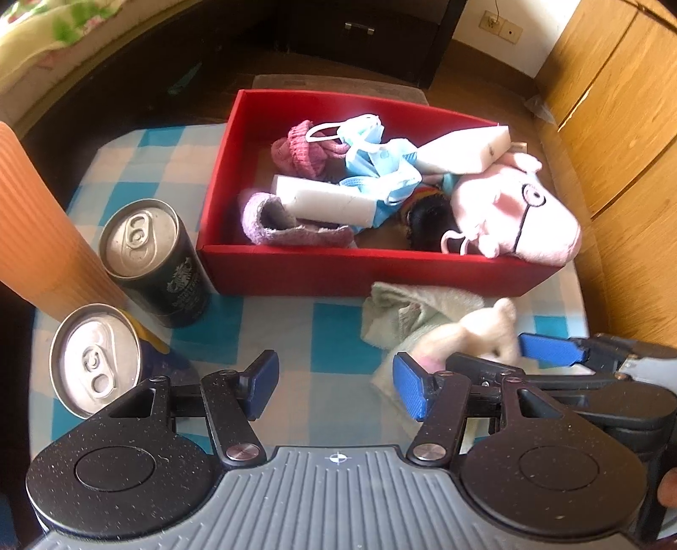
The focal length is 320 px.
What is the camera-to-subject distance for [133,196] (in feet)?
0.849

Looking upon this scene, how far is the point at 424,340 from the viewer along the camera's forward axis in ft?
0.613

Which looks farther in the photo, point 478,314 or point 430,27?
point 430,27

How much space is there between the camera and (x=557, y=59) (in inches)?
29.27

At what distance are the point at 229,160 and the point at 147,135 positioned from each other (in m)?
0.173

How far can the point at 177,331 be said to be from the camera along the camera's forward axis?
221 millimetres

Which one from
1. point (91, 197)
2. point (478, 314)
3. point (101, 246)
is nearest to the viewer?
point (101, 246)

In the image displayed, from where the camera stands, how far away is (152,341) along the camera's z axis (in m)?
0.127

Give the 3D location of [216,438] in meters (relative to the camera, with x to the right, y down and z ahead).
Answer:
(-0.028, 0.035, 0.063)

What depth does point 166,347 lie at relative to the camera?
151mm

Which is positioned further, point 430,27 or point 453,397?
point 430,27

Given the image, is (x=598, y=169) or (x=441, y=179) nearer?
(x=441, y=179)

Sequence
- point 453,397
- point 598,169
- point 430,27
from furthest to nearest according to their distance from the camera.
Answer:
point 430,27
point 598,169
point 453,397

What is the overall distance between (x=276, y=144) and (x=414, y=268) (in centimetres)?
16.8

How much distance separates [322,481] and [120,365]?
4.13 inches

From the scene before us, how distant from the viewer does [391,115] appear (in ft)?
0.937

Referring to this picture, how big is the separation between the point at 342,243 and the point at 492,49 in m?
1.344

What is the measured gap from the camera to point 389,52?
779mm

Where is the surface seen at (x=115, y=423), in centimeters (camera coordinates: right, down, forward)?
(-5.7, 3.5, 6.1)

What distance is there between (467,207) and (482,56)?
1.256 m

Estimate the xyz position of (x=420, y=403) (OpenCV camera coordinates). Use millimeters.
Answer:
(26, 38, 94)

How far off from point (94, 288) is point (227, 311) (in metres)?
0.106

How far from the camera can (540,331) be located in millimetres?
272
